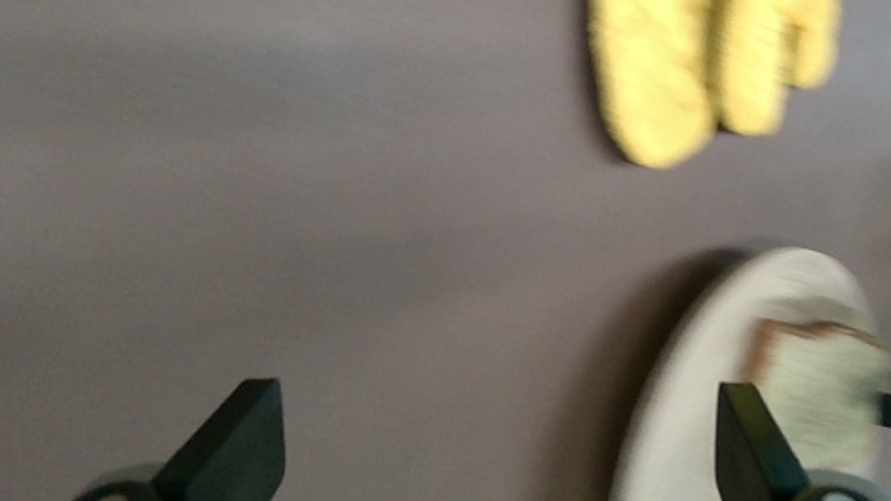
Question: Tell me the distance from the viewpoint to the plate located at <681, 445>.
Answer: It's 445 millimeters away.

Question: In tool terms, how much left/right and up/down until the tool tip points at the plate located at <681, 445>?
Answer: You'd go 92 millimeters to the right and 143 millimeters down.

